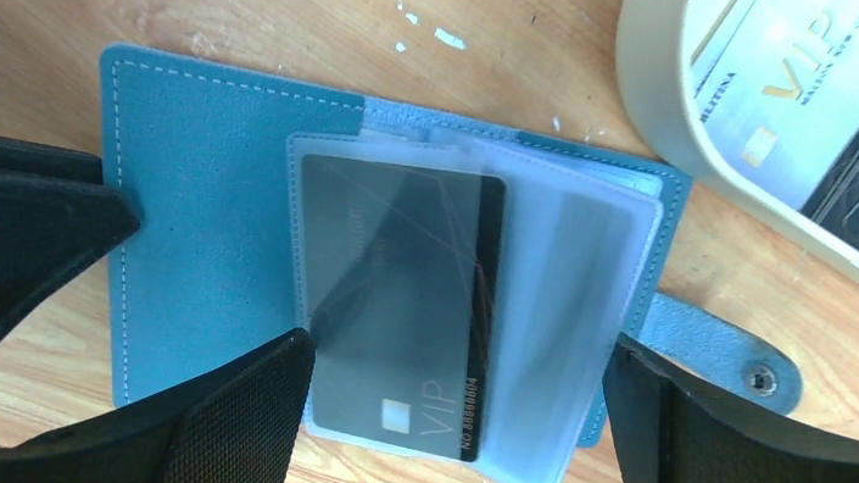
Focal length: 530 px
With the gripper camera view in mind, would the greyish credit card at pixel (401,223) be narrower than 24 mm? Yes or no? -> No.
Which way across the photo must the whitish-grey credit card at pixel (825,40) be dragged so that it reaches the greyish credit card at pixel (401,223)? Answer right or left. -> Left.
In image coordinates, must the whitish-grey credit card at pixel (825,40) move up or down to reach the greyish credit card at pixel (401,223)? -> Down.
